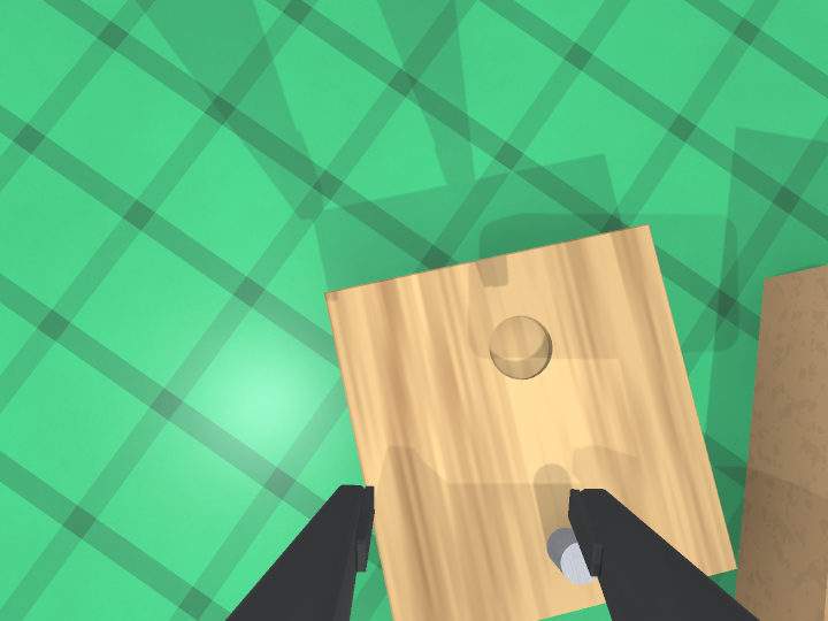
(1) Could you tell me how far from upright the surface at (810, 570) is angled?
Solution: 0 deg
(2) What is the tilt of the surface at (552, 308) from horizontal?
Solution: 0 deg
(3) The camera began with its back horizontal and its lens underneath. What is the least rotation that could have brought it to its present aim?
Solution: 6 deg
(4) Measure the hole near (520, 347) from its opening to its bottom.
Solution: 0.004 m
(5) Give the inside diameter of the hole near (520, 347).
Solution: 0.019 m
